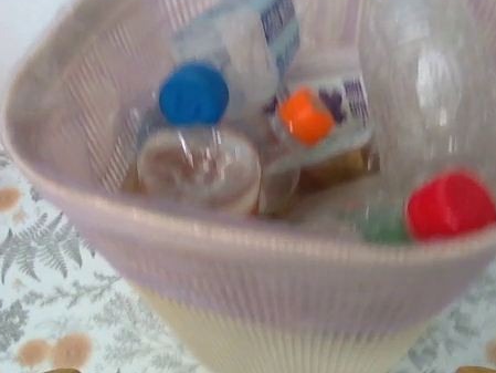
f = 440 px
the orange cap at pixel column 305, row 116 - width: 30 millimetres
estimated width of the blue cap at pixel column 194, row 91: 33 millimetres
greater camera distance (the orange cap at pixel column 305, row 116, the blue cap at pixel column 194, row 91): the orange cap
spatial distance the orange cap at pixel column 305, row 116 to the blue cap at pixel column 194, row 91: 66 millimetres
